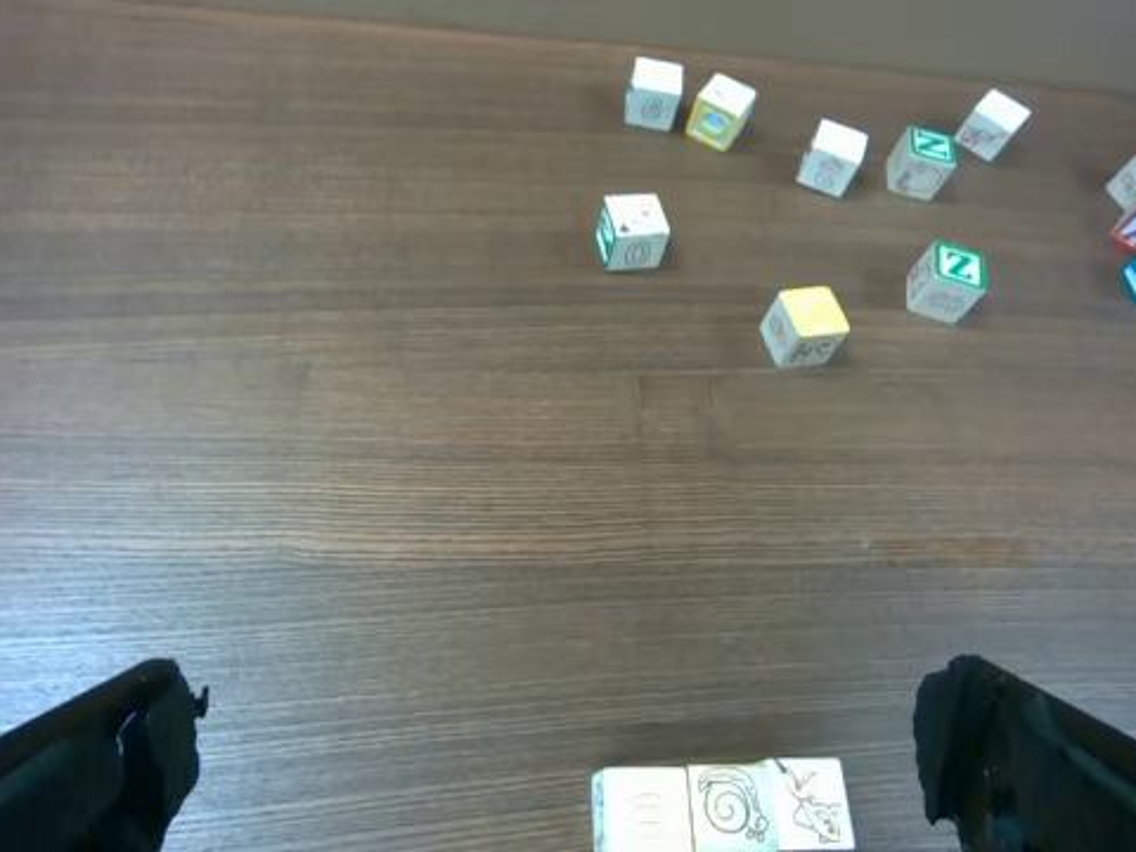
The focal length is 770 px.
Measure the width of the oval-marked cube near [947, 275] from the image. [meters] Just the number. 0.042
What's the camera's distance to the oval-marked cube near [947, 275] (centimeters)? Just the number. 42.3
